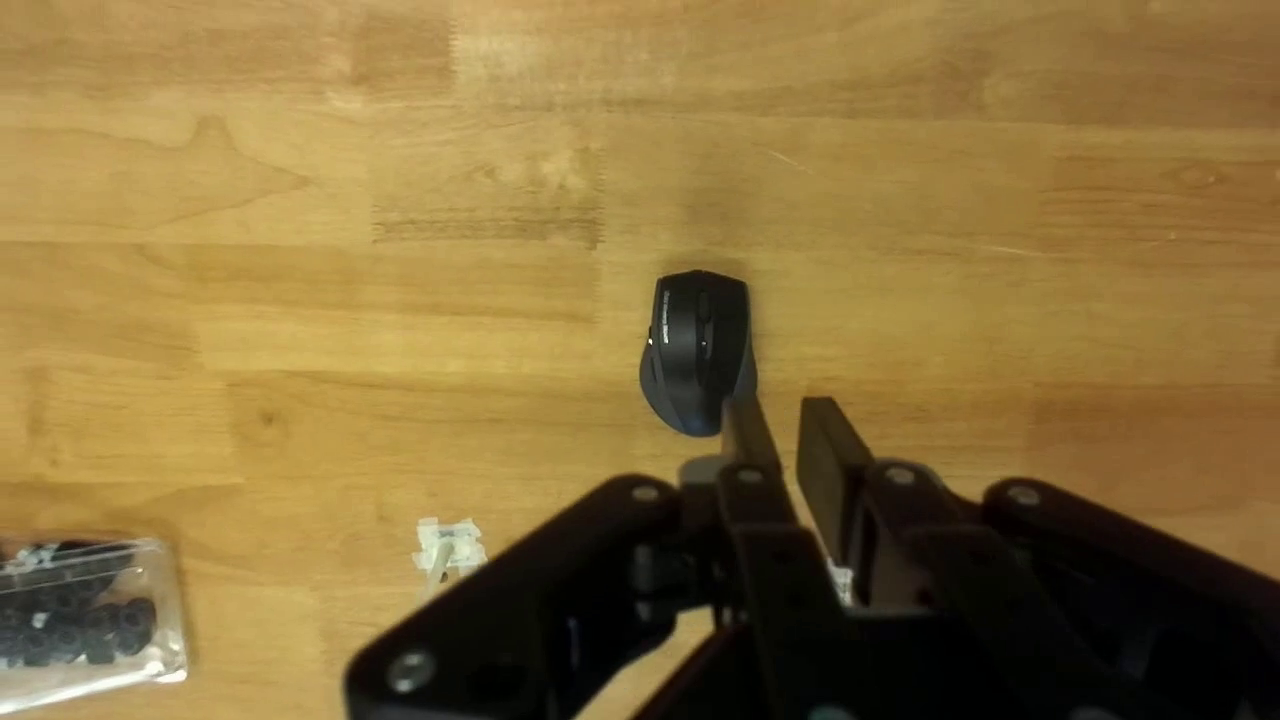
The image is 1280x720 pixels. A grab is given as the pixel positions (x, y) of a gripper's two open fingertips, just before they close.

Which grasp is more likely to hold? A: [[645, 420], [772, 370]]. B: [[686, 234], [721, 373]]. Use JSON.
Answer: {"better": "A", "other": "finger_hits_object"}

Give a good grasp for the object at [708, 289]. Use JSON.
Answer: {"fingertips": [[621, 364], [767, 339]]}

